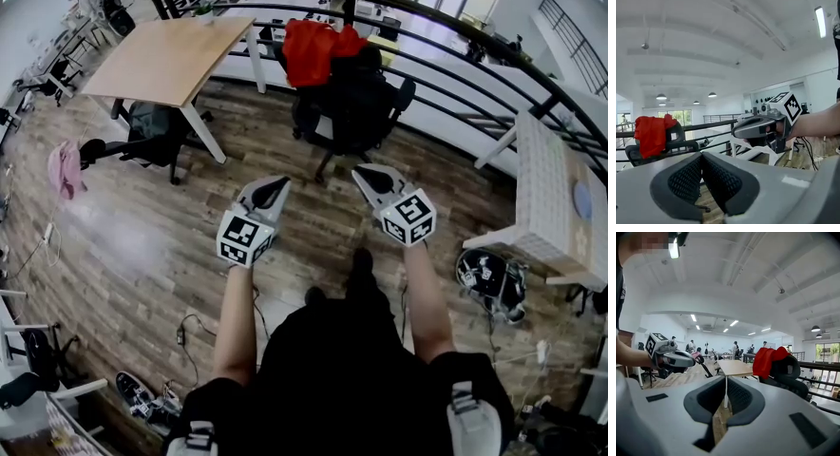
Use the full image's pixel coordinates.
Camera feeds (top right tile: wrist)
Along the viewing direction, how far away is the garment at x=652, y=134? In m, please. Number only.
0.331
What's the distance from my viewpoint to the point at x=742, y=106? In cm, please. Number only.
617.7
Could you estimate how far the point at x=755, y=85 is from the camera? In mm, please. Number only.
5148
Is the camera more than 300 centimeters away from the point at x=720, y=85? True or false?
True
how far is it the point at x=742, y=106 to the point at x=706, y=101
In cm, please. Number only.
290.5
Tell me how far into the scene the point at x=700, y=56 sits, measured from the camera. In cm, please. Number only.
348.9
